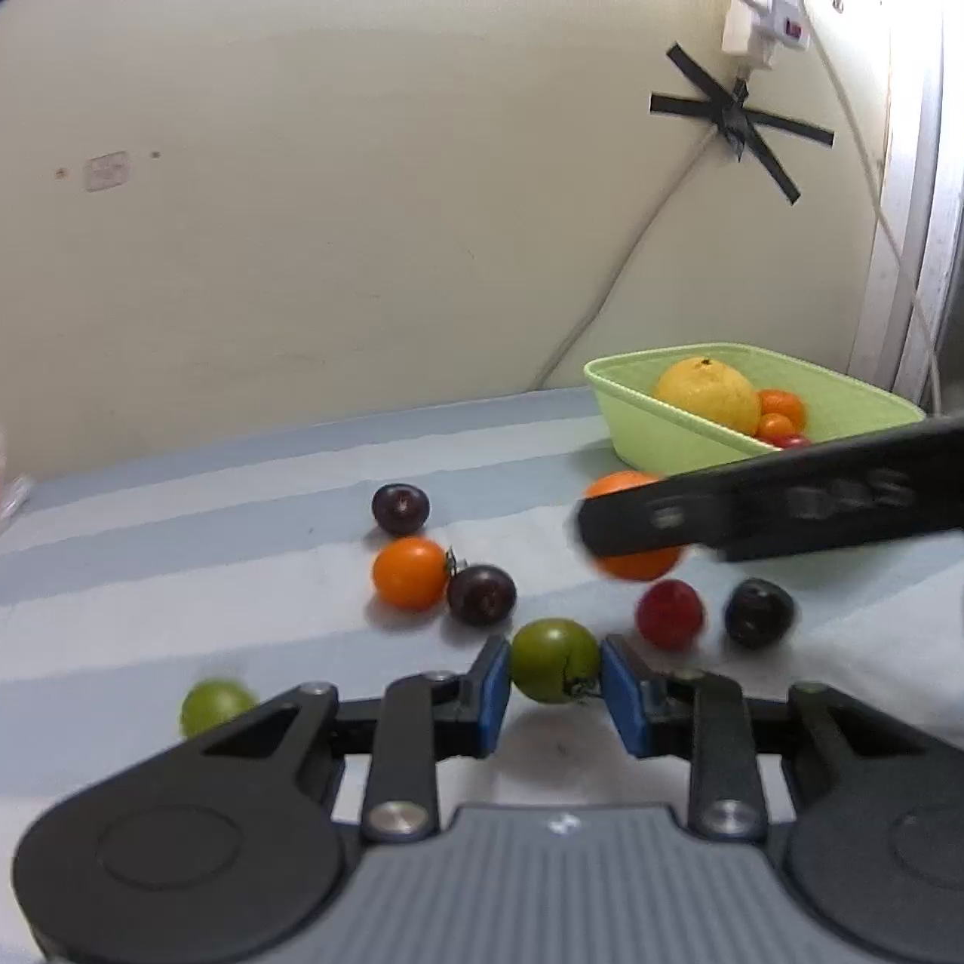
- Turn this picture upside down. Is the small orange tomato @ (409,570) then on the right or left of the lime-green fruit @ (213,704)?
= left
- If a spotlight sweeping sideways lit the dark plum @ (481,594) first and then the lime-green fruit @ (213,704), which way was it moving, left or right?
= left
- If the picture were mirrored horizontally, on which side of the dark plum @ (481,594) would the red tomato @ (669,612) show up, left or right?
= left
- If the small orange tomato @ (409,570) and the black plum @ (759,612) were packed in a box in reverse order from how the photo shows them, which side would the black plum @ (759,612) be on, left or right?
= left
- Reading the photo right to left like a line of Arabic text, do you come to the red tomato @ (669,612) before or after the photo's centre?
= before
